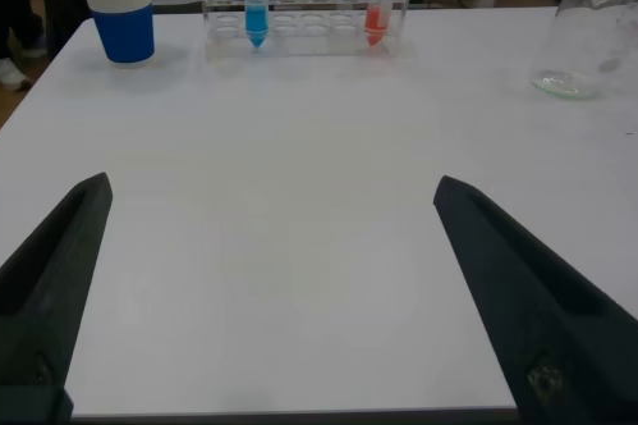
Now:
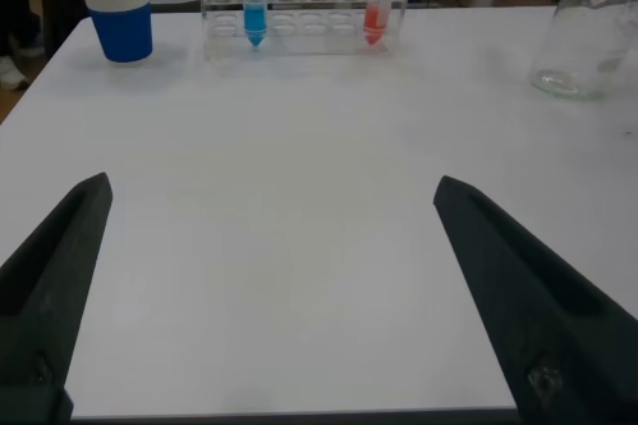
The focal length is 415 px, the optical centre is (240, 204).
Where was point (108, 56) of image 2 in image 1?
[110, 57]
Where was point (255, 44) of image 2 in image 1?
[256, 45]
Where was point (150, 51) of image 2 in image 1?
[152, 52]
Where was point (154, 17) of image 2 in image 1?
[156, 18]
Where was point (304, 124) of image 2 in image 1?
[306, 125]
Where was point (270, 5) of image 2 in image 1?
[271, 6]
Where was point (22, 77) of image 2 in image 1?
[24, 78]
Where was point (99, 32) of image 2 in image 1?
[101, 33]
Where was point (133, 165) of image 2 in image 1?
[135, 166]
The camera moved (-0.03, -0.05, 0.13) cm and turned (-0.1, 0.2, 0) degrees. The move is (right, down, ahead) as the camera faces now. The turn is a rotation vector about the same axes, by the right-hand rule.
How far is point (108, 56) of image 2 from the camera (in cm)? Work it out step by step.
In image 1: (110, 57)
Lens distortion: small
With the camera's turn undone = (110, 57) rotated by (0.1, -0.2, 0) degrees = (108, 56)
Disparity in x = 108 - 108 = 0 px, too small to triangulate
Depth ≈ 49.8 cm
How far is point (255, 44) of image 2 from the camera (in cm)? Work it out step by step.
In image 1: (256, 45)
Lens distortion: small
With the camera's turn undone = (256, 45) rotated by (0.1, -0.2, 0) degrees = (255, 44)
Disparity in x = 255 - 255 = 0 px, too small to triangulate
Depth ≈ 51.0 cm
